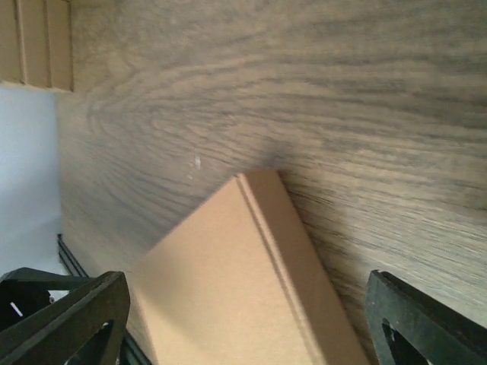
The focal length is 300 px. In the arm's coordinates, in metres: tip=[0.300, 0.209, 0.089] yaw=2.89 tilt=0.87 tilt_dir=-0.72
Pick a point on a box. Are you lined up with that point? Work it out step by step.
Box: pixel (233, 289)
Going straight down, the gripper lands at: (360, 241)
Error right in the image ≈ -0.058 m
Error up in the image ≈ -0.035 m
Image right, in the arm's axes = (cos(yaw), sin(yaw)) = (cos(2.89), sin(2.89)) = (-0.969, 0.249)
Image up, in the arm's axes = (-sin(yaw), cos(yaw)) = (-0.249, -0.969)
Move = error right * image right + error up * image up = -0.058 * (-0.969, 0.249) + (-0.035) * (-0.249, -0.969) = (0.065, 0.019) m
Target = tip + move = (0.300, 0.209) + (0.065, 0.019) = (0.365, 0.228) m
Length of the move = sqrt(0.065^2 + 0.019^2) = 0.068 m
Lined up (within 0.02 m)? 0.068 >= 0.02, so no
